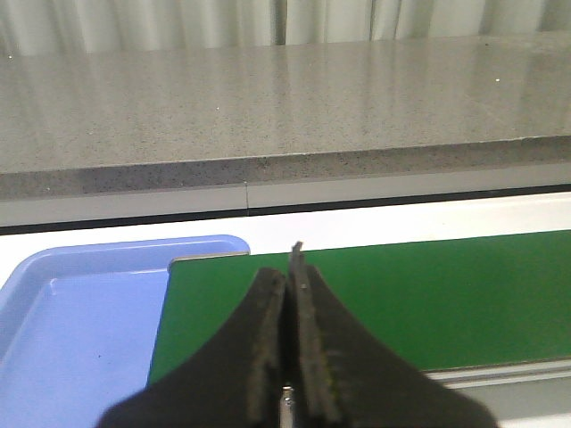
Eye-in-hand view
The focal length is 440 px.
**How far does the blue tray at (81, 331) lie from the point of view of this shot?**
It's about 45 cm away.

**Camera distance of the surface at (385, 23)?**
Close to 110 cm.

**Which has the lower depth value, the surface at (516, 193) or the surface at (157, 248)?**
The surface at (157, 248), I think.

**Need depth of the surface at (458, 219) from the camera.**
That's 60 cm.

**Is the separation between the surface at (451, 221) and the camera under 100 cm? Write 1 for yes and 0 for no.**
1

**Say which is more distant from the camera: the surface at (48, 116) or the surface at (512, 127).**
My answer is the surface at (48, 116).

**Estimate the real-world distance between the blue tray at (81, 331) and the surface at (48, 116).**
Around 42 cm.

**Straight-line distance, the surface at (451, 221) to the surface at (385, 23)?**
Approximately 69 cm.

